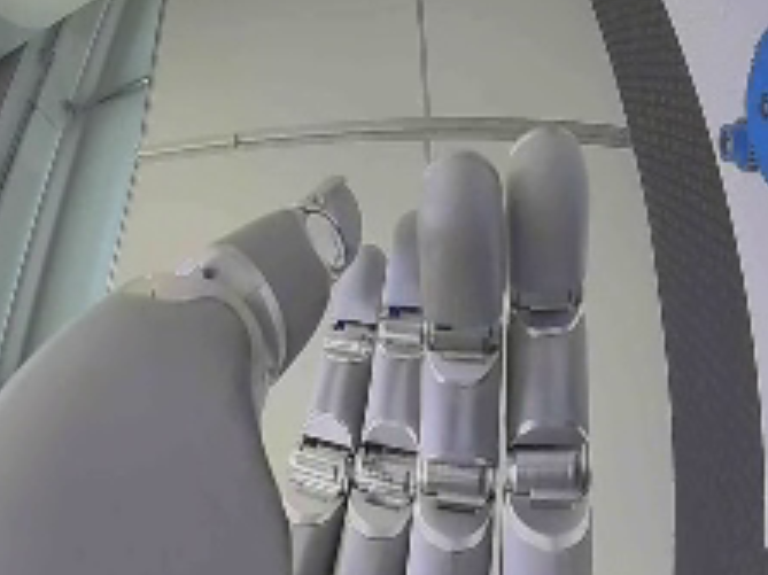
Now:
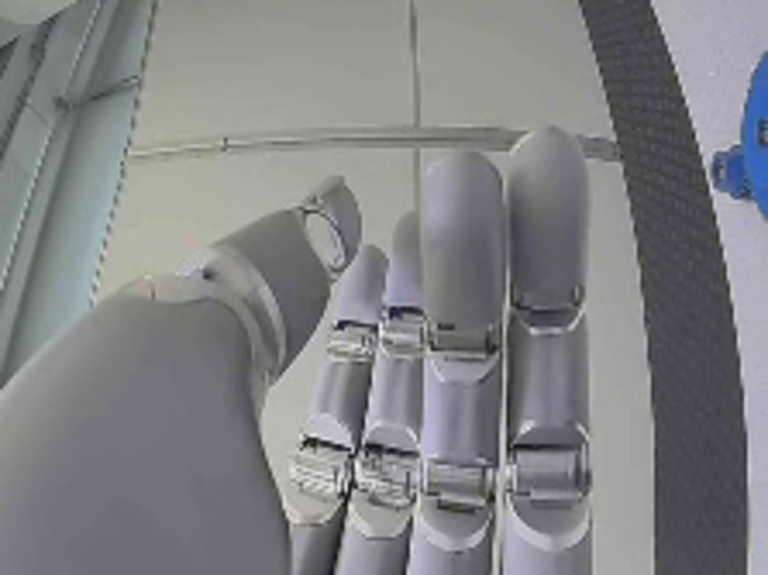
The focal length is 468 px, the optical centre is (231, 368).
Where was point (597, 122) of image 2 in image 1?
[606, 107]
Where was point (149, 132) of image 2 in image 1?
[159, 132]
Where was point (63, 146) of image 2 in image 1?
[73, 148]
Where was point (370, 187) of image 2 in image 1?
[376, 183]
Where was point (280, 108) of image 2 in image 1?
[291, 104]
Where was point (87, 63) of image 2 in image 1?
[95, 66]
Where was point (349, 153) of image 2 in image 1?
[361, 145]
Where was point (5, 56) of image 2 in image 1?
[14, 60]
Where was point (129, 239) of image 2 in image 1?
[142, 237]
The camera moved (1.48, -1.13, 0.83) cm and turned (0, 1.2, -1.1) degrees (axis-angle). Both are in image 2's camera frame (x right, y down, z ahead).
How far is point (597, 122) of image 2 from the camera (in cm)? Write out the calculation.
Same point in image 1: (606, 107)
Lens distortion: too large to triangulate
Depth ~ 85.1 cm
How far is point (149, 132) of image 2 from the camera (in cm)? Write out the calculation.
Same point in image 1: (159, 132)
Lens distortion: too large to triangulate
Depth ~ 137.8 cm
